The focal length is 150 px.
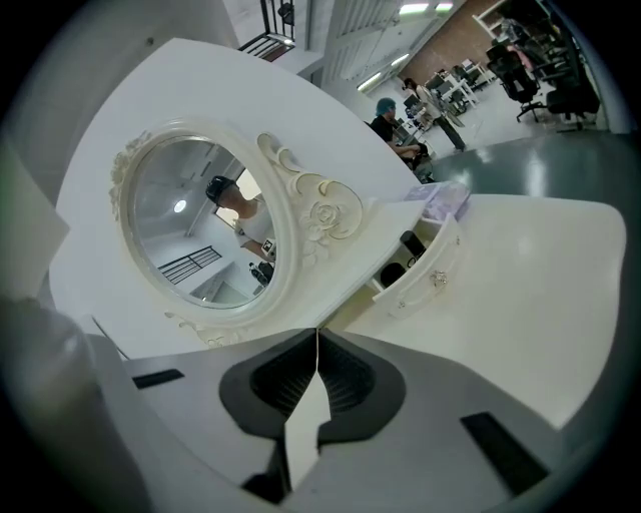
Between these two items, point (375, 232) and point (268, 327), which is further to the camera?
point (268, 327)

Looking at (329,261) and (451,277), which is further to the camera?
(329,261)

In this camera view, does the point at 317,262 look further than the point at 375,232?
Yes

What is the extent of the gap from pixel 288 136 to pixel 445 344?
47.3 centimetres

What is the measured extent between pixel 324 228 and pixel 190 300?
468mm

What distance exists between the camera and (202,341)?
1.312 feet

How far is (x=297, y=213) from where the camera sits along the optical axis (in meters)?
0.327

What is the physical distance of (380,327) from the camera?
0.832ft

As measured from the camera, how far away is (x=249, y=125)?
265 millimetres

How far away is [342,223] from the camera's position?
0.339 m

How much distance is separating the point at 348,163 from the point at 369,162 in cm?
6.0

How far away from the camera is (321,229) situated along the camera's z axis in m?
0.340

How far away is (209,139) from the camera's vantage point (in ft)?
0.845

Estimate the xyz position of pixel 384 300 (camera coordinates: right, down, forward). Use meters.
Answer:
(0.095, 0.066, 0.205)

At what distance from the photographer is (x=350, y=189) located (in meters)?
0.319

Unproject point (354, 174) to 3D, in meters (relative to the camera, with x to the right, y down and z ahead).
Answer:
(0.084, -0.190, 0.330)

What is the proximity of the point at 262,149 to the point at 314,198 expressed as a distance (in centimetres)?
15.8
